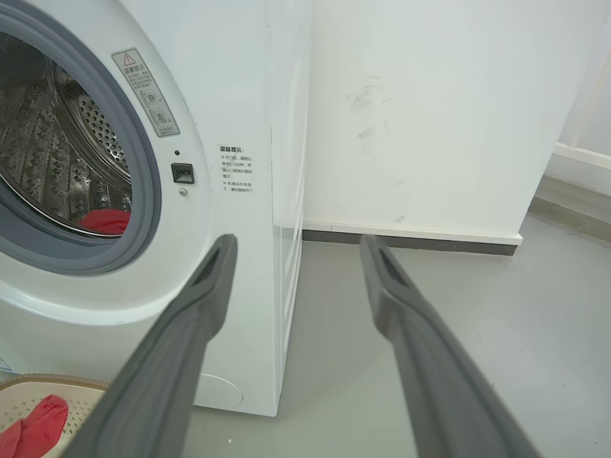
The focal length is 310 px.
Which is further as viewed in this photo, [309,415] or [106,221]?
[309,415]

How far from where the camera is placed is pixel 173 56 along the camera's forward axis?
0.828 feet

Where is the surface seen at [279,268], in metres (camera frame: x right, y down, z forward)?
(-0.034, 0.050, 0.401)

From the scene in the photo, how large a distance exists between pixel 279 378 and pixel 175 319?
0.51m

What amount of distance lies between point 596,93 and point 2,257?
6.039 ft

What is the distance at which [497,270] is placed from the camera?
968 millimetres

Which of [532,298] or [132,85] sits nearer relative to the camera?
[132,85]

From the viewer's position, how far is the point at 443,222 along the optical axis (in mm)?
976

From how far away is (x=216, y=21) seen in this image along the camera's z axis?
237mm

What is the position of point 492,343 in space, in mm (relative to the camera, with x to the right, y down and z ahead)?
(437, 269, 745)

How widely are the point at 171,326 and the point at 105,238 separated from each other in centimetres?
51.2

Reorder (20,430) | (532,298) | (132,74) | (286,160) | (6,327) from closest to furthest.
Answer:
1. (132,74)
2. (286,160)
3. (20,430)
4. (6,327)
5. (532,298)

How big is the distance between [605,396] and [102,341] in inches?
38.07

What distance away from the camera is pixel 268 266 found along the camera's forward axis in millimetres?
366

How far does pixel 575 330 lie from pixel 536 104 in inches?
22.44

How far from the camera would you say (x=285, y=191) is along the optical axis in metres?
0.39

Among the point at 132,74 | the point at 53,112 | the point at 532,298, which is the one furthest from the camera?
the point at 532,298

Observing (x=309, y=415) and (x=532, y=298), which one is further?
(x=532, y=298)

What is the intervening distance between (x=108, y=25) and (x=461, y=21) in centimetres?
74.2

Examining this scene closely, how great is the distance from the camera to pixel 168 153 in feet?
1.05

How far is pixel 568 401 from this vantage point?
0.63 m

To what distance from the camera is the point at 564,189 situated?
52.29 inches

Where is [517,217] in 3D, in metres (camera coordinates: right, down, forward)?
(0.622, -0.034, 0.938)
